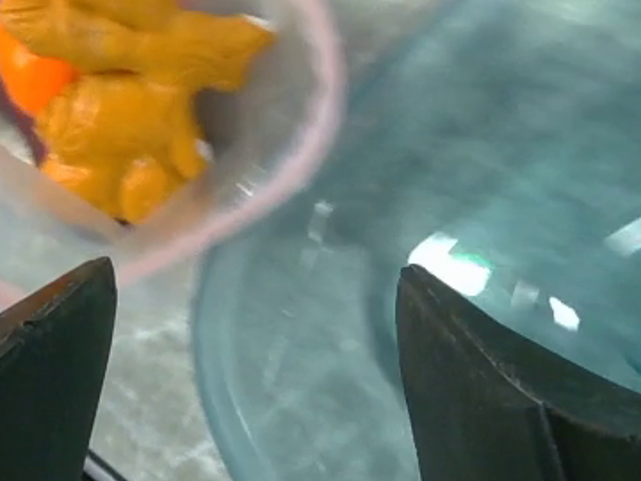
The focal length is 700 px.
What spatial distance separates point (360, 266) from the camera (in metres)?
0.322

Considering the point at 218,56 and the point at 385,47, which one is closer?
the point at 218,56

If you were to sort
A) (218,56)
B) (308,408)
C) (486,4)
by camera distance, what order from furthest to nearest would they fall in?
(308,408)
(486,4)
(218,56)

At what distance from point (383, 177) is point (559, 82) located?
82 millimetres

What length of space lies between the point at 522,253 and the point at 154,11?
17.1cm

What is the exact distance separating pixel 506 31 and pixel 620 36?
0.041 m

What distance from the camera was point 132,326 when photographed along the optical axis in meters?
0.402

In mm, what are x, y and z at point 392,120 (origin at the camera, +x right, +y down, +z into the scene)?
(31, -52, 304)

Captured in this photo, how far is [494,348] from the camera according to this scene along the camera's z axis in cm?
9.8

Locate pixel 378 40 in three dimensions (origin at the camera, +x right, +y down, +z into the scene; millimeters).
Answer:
(25, -87, 301)

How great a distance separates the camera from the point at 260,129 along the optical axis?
0.322 m

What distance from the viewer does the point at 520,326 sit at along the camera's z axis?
29.1 centimetres

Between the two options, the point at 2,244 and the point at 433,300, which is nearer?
the point at 433,300

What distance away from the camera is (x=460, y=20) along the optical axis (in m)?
0.282

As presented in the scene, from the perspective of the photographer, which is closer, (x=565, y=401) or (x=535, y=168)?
(x=565, y=401)

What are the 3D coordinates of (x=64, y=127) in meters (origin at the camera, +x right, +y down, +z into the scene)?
(-0.102, -0.045, 0.271)

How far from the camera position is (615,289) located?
10.65 inches

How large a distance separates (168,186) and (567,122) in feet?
0.522

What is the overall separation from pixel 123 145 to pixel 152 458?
21.7 cm

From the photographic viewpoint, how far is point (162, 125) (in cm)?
26.6

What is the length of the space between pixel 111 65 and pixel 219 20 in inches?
1.73

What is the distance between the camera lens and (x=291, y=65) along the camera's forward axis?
1.039 feet

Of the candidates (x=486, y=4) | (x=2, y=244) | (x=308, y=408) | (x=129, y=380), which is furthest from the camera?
(x=2, y=244)
